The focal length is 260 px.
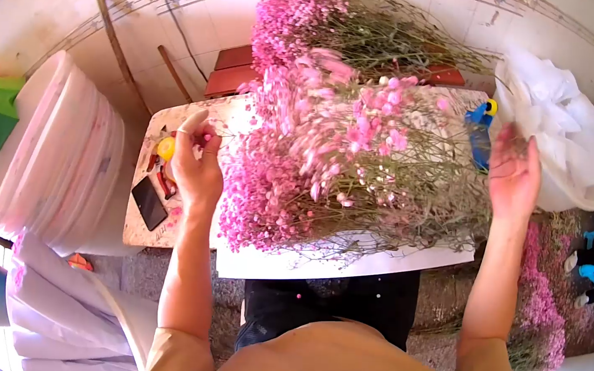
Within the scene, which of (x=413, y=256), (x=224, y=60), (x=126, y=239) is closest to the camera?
(x=413, y=256)

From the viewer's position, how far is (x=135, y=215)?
637mm

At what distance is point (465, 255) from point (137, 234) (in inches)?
33.87

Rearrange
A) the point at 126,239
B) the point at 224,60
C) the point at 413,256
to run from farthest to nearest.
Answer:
the point at 224,60, the point at 126,239, the point at 413,256

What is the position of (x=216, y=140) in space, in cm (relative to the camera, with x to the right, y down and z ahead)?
(-11.3, -6.2, 34.2)

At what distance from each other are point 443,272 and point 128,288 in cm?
171.1

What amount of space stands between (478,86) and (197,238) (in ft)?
4.868

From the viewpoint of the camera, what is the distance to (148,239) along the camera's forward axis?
24.37 inches

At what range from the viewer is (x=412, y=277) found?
61.9cm

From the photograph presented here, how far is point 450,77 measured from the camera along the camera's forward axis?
74.0 cm

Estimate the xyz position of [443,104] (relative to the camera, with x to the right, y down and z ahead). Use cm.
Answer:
(46.0, -25.9, 68.7)

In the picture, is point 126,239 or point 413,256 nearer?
point 413,256

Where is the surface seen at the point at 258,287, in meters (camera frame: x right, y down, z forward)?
(-0.099, 0.254, 0.605)

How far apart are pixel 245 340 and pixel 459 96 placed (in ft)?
3.042

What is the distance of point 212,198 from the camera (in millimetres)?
332

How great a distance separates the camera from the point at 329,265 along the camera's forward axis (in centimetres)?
49.8

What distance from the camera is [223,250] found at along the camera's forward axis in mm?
568

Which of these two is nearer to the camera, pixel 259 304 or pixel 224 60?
pixel 259 304

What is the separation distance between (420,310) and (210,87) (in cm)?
127.6

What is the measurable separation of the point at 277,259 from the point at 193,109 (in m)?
0.563

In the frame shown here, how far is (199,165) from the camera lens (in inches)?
12.57

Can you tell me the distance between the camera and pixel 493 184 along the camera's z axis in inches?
11.47
